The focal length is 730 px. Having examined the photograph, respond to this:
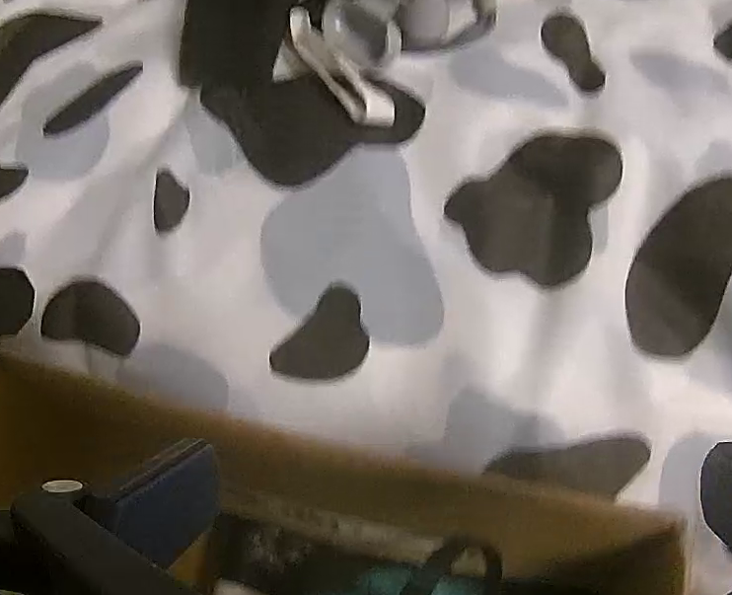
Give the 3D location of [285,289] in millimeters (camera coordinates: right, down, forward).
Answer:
(-31, -3, 285)

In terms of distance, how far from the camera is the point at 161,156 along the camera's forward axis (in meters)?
0.320

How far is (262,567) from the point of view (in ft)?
0.916

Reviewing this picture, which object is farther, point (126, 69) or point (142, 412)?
point (126, 69)

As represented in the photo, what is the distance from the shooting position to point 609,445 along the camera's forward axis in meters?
0.254

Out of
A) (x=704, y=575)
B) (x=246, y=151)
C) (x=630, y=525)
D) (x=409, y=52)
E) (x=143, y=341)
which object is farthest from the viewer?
(x=409, y=52)

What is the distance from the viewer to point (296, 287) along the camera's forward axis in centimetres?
28.4

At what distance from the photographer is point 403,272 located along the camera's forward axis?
279mm

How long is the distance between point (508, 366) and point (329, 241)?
0.085 meters

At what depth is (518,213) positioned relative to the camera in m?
0.280

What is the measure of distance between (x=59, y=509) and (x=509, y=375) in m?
0.197

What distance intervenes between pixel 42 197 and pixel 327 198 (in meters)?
0.136

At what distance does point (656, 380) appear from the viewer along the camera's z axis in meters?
0.253

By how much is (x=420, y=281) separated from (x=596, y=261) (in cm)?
6.6

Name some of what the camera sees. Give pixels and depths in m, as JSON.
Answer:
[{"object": "open cardboard box", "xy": [375, 478], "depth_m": 0.227}]

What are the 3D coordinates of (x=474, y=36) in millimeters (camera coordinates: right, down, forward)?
(51, -129, 345)

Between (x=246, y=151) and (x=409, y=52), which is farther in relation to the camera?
(x=409, y=52)

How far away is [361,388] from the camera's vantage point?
10.89 inches
